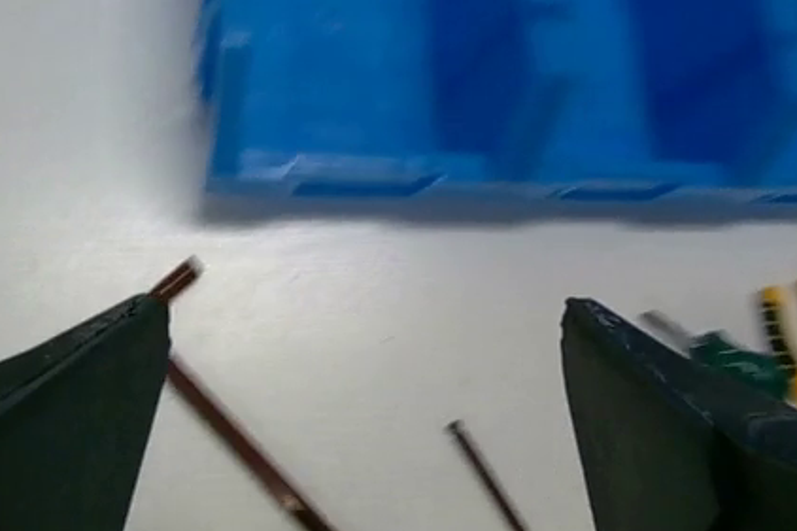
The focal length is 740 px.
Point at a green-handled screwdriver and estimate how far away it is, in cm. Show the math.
Pixel: (714, 350)
Opposite edges: (643, 317), (788, 382)
Apparent size = √((788 − 643)² + (382 − 317)²) = 159 px
Real size ≈ 9.1 cm
Distance = focal length × real size / apparent size = 740 × 9.1 / 159 = 42.4 cm
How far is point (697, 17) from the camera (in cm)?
44.8
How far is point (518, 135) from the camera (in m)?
0.364
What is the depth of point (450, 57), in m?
0.419
